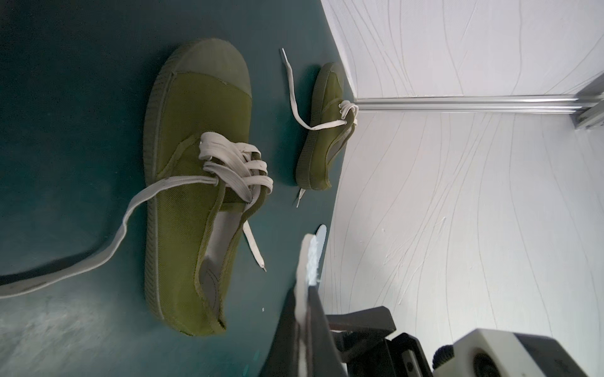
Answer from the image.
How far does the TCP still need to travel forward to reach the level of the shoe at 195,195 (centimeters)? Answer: 9
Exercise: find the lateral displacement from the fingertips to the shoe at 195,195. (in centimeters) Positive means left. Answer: 8
